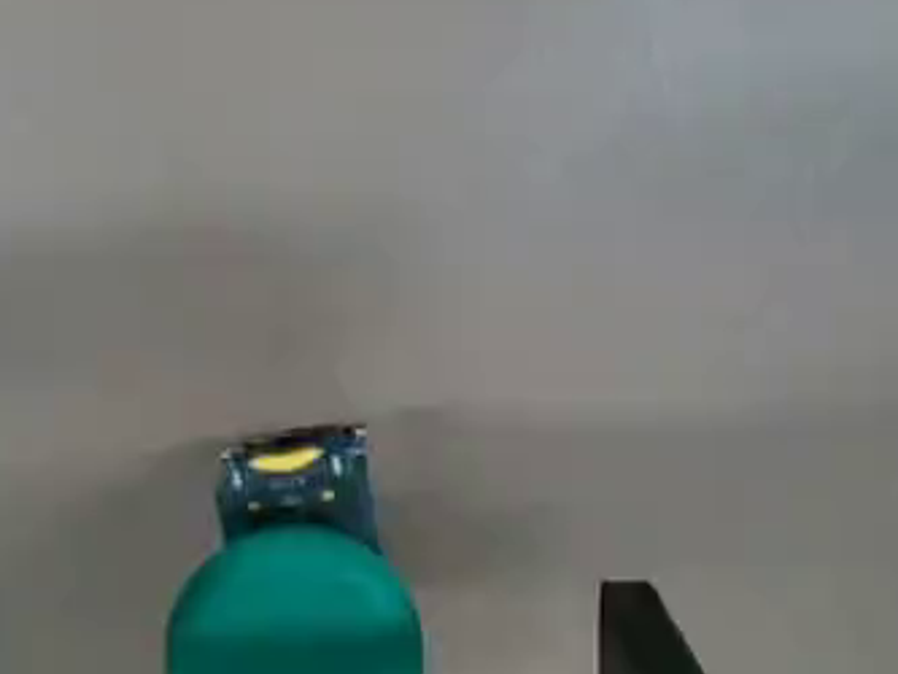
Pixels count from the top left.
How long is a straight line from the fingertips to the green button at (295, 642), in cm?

0.9 cm

